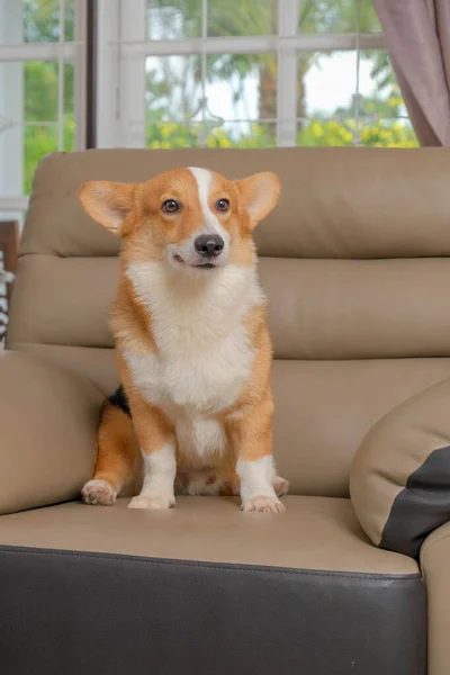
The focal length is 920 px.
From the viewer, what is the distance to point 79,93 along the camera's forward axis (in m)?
3.13

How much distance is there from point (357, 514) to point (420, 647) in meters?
0.23

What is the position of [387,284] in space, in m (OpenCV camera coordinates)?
(0.36, -0.12, 2.04)

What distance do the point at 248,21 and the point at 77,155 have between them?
106cm

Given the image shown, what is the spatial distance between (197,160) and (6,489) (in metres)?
0.97

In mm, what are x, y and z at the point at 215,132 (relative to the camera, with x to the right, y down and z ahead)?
(-32, -681, 3062)

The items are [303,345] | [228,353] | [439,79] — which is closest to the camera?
[228,353]

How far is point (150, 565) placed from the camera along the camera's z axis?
1296mm

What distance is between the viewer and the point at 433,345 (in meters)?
1.99

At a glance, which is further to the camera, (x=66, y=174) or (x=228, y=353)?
(x=66, y=174)

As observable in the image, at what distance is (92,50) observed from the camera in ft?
9.96

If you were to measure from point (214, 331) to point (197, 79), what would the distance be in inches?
61.5

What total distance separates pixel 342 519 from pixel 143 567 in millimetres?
401

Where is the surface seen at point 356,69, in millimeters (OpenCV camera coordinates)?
(416, -852, 2932)

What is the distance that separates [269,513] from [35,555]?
428 millimetres

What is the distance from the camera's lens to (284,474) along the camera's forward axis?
6.35 feet

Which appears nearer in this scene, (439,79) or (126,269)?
(126,269)

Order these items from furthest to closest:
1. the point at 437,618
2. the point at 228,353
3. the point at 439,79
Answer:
1. the point at 439,79
2. the point at 228,353
3. the point at 437,618

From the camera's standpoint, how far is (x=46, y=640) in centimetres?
132

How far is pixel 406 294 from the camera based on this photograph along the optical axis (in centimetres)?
202

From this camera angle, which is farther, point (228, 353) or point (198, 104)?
point (198, 104)

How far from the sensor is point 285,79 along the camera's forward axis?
300 centimetres

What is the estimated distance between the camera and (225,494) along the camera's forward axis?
1863 mm
